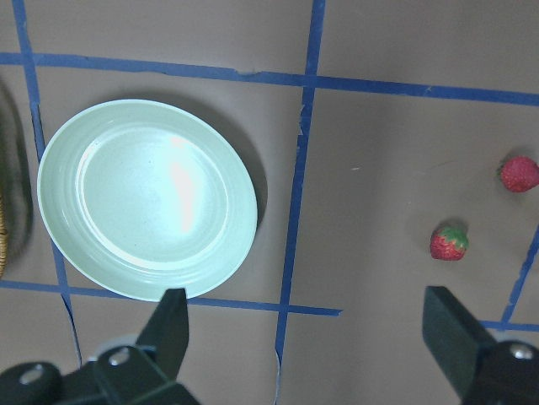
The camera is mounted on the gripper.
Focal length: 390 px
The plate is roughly 0.19 meters across.
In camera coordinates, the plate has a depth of 0.37 meters.
